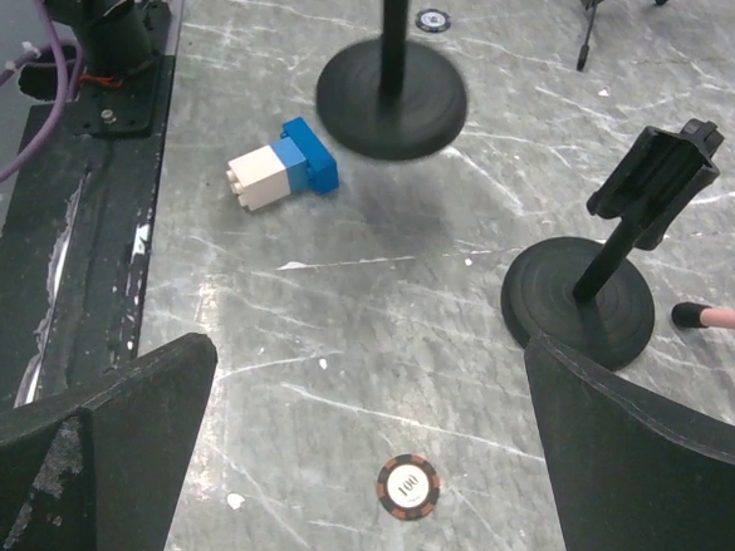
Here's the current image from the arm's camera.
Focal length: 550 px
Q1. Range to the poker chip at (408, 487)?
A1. 347 mm

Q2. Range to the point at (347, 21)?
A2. 607 mm

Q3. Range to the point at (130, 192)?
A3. 477 mm

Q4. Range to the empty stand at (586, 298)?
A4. 392 mm

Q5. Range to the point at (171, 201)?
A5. 473 mm

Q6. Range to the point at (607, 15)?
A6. 614 mm

